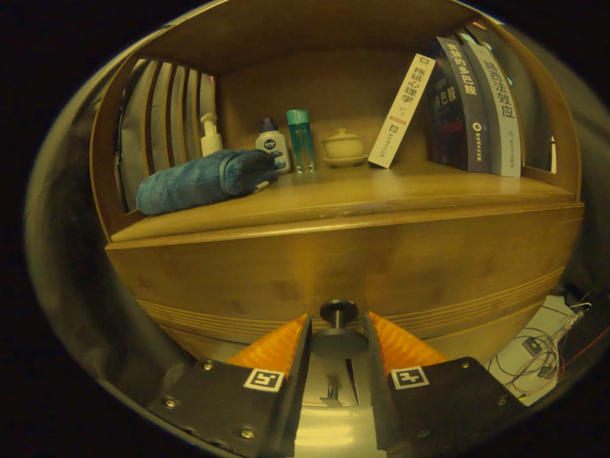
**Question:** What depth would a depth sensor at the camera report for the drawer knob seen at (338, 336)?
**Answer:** ~103 mm.

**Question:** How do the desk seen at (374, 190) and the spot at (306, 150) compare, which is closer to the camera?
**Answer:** The desk seen at (374, 190).

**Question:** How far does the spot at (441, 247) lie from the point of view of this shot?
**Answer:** ~113 mm.

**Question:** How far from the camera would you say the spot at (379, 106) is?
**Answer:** ~373 mm.

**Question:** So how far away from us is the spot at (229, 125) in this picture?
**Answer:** ~437 mm.

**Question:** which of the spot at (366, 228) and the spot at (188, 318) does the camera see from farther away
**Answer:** The spot at (188, 318).

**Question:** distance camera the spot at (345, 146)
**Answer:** ~329 mm.

